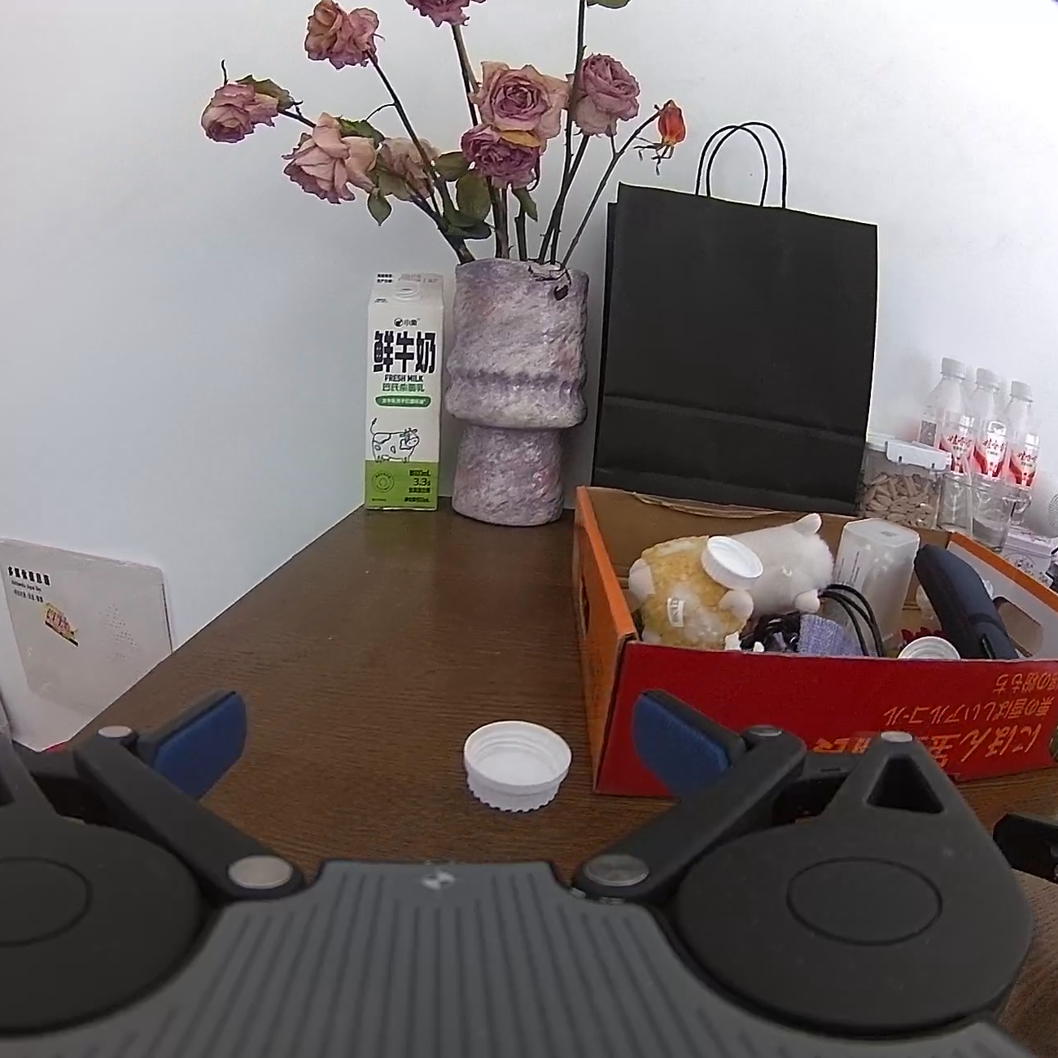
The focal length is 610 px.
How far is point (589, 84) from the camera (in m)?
0.36
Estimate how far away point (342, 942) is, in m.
0.05
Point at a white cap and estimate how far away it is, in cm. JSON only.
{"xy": [732, 563], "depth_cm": 25.4}
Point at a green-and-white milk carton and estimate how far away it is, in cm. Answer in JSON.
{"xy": [406, 306], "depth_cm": 54.1}
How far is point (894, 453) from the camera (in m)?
0.44
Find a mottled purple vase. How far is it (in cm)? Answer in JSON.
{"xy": [515, 365], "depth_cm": 50.2}
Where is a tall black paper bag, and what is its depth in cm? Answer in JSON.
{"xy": [736, 313], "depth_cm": 46.1}
